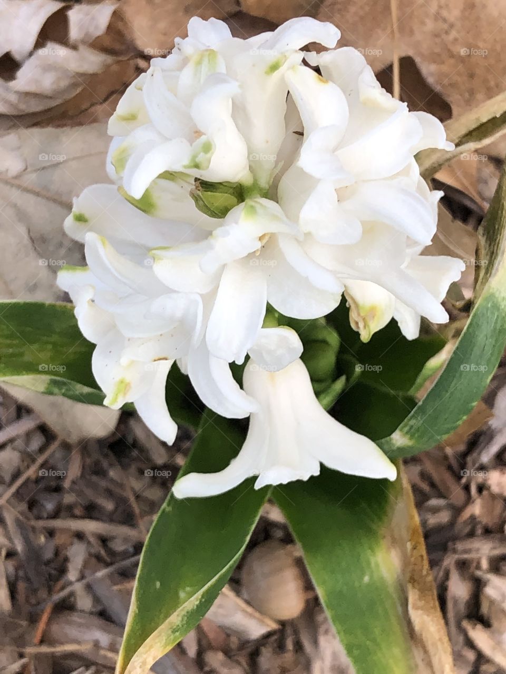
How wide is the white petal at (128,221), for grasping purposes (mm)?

9

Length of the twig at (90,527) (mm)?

28

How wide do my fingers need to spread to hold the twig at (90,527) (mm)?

3

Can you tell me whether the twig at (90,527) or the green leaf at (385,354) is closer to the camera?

green leaf

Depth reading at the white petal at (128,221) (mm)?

160

